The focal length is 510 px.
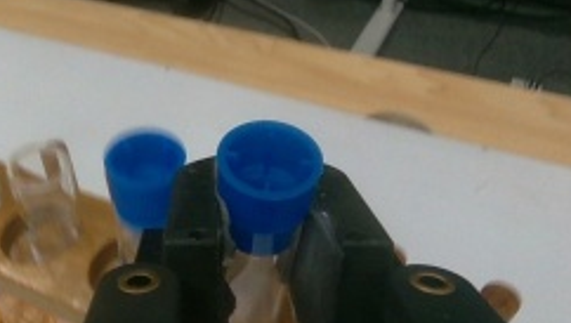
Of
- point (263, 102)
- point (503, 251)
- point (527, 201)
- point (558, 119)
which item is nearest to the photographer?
point (503, 251)

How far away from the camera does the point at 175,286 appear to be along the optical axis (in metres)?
0.065

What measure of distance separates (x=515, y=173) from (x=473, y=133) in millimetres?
57

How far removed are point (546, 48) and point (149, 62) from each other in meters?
1.514

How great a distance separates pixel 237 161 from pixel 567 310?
0.675 ft

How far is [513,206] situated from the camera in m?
0.270

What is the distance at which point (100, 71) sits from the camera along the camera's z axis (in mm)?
339

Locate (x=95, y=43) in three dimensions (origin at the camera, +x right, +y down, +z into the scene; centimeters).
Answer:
(-15.5, -9.6, 40.1)

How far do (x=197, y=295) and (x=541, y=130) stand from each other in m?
0.324

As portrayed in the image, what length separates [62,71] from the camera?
33.7 centimetres

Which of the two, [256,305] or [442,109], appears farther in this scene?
[442,109]

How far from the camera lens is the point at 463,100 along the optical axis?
36.6 centimetres

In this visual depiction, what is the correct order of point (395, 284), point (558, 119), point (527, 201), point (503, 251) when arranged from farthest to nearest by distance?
1. point (558, 119)
2. point (527, 201)
3. point (503, 251)
4. point (395, 284)

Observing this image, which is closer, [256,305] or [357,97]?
[256,305]

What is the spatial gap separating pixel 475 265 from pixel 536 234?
3.8 cm

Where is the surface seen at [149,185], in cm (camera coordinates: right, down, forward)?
(-2.3, 0.4, 8.3)

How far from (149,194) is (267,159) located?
0.021 meters

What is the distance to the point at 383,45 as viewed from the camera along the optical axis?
62.57 inches

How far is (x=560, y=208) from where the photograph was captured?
0.891ft

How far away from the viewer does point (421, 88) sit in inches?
14.70

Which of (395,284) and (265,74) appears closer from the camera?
(395,284)

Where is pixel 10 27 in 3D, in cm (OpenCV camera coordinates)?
(-23.8, -11.8, 41.6)

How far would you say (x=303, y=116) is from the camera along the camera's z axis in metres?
0.314
